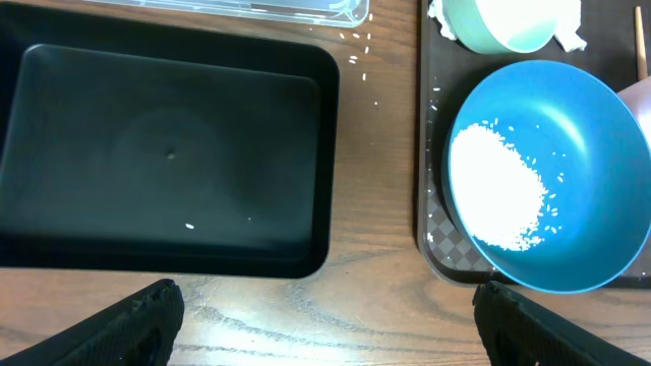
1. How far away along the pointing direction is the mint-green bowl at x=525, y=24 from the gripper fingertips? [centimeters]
29.2 cm
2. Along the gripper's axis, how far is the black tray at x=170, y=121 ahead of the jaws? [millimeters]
200 mm
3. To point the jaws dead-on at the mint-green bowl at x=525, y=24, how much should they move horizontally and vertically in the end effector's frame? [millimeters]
right by 196 mm and up by 71 mm
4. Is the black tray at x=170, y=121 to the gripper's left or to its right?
left
